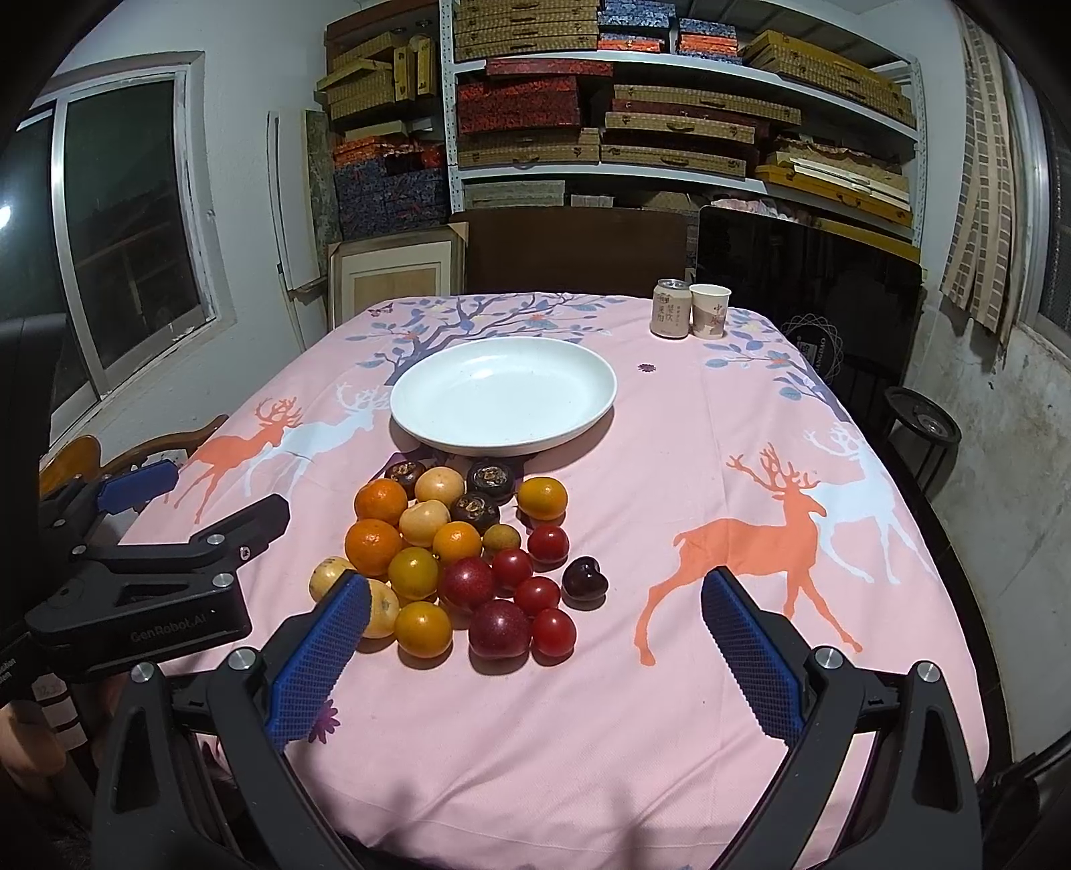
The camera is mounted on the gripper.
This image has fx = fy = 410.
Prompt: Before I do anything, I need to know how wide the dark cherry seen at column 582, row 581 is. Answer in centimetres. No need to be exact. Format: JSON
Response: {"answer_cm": 3}

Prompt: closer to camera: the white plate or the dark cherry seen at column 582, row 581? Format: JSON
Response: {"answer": "dark cherry"}

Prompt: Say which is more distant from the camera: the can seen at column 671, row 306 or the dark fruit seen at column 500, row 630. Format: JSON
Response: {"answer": "can"}

